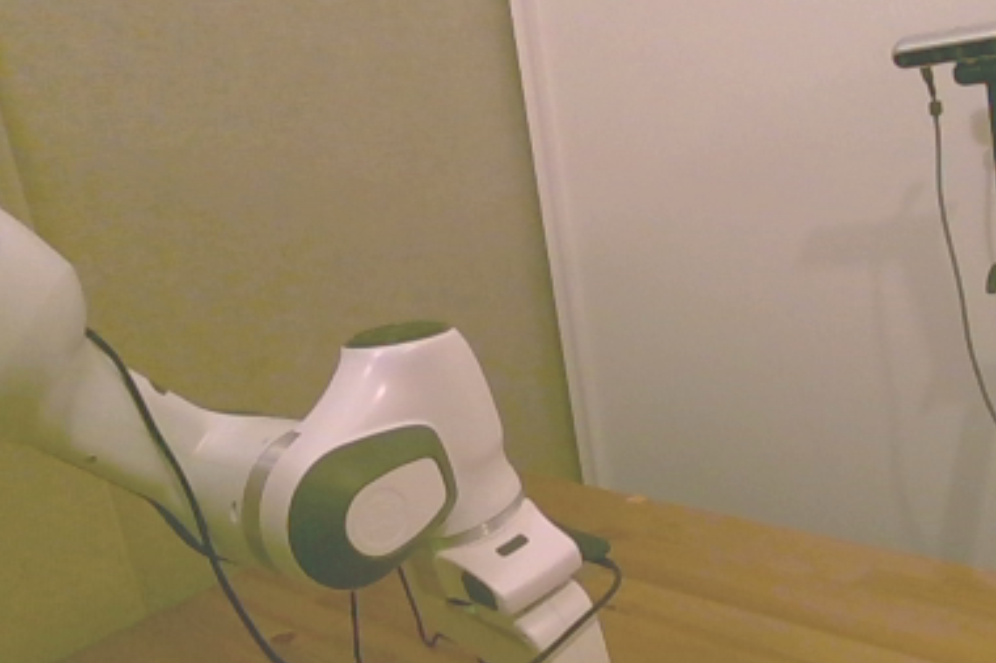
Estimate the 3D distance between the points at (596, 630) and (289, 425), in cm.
23.0
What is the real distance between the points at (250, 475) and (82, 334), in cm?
13.8
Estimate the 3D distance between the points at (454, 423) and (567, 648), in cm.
15.7
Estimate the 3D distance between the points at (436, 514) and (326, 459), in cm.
7.5
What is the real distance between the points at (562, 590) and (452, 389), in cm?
14.6
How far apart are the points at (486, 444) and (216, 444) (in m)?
0.17
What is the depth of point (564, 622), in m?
0.64
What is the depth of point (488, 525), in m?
0.66
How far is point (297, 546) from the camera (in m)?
0.56
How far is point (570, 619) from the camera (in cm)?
64.2
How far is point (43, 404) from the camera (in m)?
0.48
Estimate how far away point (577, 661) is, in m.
0.64
